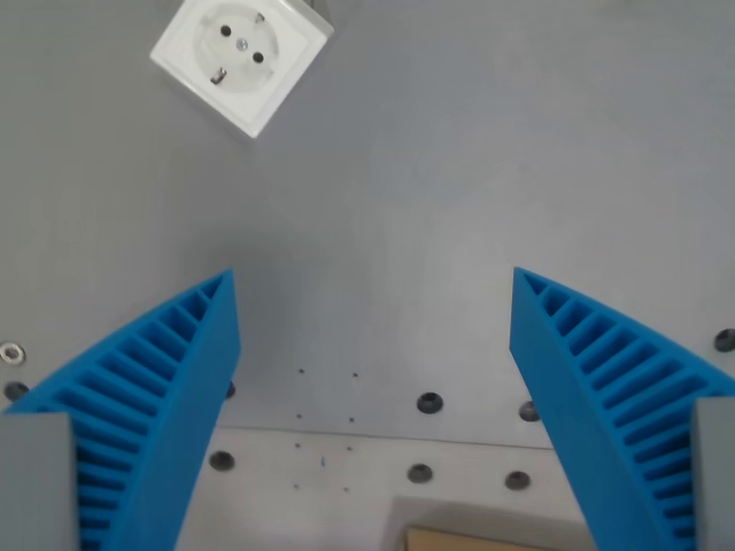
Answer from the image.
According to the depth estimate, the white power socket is 343 mm from the camera.
